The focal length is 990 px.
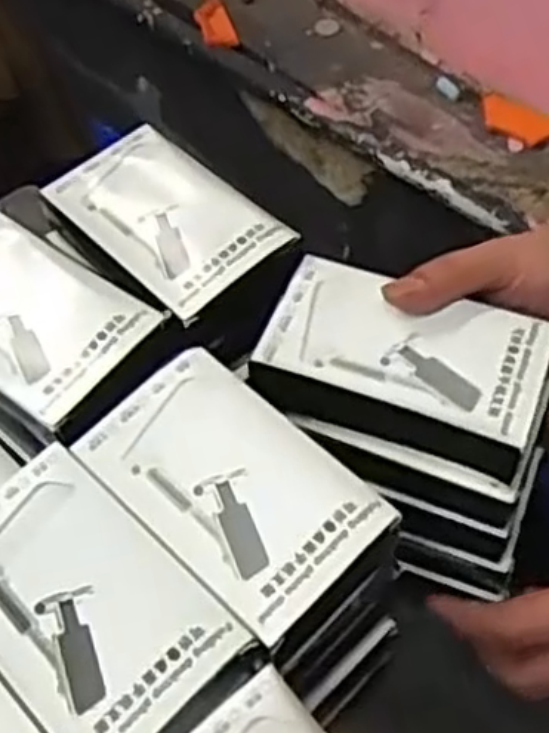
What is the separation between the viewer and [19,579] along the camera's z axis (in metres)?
0.360

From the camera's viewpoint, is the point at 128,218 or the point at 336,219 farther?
the point at 336,219

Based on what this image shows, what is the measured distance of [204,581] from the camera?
0.354 m

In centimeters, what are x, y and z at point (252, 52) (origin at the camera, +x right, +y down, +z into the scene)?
(-2.1, -29.9, 92.6)

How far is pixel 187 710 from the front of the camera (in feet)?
1.080

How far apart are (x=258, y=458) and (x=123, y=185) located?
0.163m

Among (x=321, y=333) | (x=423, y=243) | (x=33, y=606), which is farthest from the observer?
(x=423, y=243)

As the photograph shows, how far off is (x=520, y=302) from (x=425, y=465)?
85 mm

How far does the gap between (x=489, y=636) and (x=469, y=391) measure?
0.366ft

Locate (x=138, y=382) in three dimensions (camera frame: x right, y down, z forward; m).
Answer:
(-0.056, 0.006, 0.406)

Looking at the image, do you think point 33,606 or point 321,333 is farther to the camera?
point 321,333

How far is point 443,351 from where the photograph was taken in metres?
0.407

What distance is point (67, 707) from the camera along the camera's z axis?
0.332 metres

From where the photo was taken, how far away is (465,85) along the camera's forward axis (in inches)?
34.30

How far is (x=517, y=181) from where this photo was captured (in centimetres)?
82.4

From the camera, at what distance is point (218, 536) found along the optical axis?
1.204 feet

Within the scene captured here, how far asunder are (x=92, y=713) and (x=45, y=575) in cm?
5.3

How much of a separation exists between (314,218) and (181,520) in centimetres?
64.6

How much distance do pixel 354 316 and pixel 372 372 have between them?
0.029 m

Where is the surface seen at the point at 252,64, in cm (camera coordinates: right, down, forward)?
(-2.1, -28.5, 91.7)

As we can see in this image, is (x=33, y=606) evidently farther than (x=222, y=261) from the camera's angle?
No

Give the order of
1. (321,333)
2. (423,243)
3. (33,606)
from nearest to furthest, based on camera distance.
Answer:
(33,606)
(321,333)
(423,243)

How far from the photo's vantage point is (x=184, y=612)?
34.5cm
